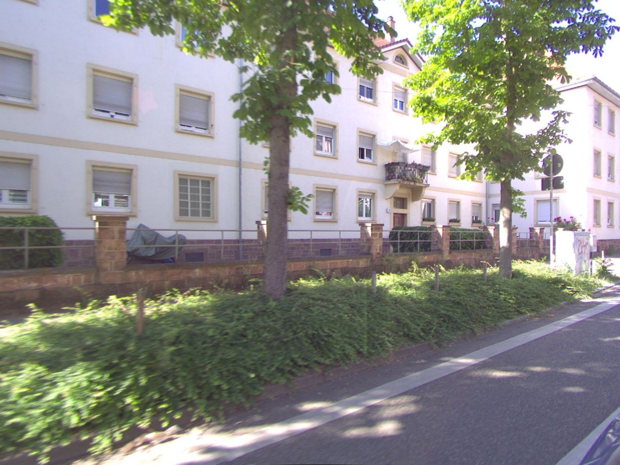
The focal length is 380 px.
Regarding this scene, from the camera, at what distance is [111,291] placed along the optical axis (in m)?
7.39

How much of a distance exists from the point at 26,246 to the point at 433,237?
11.9 meters

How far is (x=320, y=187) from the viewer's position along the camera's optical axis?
59.7 feet

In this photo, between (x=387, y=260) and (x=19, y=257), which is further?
(x=387, y=260)

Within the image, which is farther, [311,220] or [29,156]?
[311,220]

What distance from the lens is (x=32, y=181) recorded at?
11614 millimetres

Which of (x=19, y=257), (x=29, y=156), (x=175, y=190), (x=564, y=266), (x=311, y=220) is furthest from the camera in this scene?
(x=311, y=220)

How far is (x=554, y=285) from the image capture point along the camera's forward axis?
28.7ft

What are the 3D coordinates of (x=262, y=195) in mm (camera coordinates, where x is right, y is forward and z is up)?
(-1978, 16152, 1473)

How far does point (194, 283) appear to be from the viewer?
27.3ft

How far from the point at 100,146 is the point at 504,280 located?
1237 centimetres

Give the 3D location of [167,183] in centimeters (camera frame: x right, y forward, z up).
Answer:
(-510, 1395, 169)

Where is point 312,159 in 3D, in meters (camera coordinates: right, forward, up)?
(0.11, 17.70, 3.23)

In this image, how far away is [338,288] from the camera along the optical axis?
31.5 ft

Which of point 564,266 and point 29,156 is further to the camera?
point 29,156

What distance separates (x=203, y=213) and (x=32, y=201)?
17.3 feet

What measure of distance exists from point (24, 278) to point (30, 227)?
868mm

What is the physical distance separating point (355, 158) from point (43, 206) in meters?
13.1

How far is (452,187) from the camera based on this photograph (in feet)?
79.8

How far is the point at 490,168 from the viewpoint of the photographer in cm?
842

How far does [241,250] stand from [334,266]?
19.2 feet

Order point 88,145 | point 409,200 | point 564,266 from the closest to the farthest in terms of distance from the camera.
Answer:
point 564,266 < point 88,145 < point 409,200

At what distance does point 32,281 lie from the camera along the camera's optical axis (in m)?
6.71
